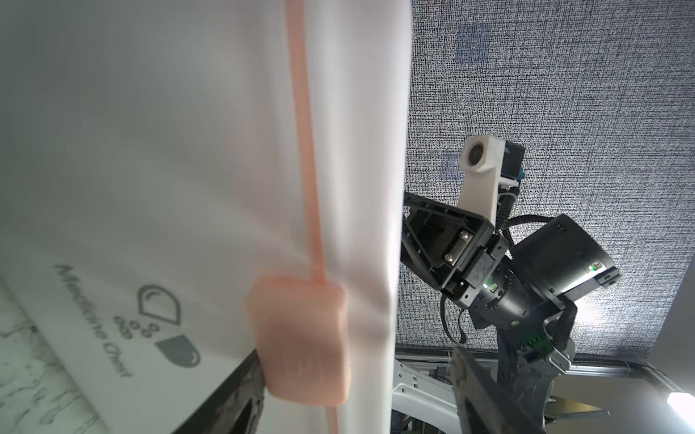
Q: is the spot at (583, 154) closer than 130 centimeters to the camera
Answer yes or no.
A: yes
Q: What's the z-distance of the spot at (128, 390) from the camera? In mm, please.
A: Somewhere near 112 millimeters.
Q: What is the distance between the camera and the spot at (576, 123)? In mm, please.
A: Its depth is about 519 millimeters.
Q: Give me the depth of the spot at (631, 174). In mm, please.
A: Maybe 539 millimeters.
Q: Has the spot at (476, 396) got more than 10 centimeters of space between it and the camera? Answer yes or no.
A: no
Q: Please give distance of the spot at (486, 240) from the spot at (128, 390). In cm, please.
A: My estimate is 22.2 centimeters.
